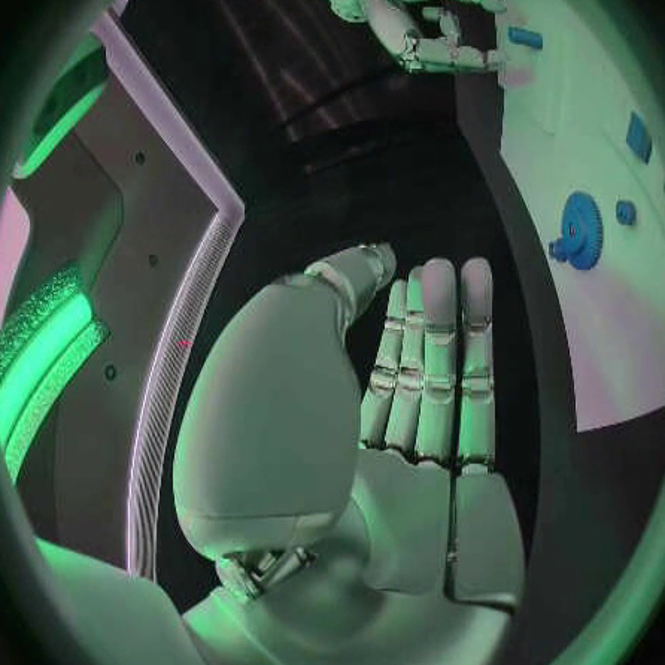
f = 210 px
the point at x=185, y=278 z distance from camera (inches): 48.4
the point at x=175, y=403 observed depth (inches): 43.9
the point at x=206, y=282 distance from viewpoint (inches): 51.9
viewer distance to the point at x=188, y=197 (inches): 48.9
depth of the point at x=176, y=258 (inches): 46.6
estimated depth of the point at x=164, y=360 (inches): 43.0
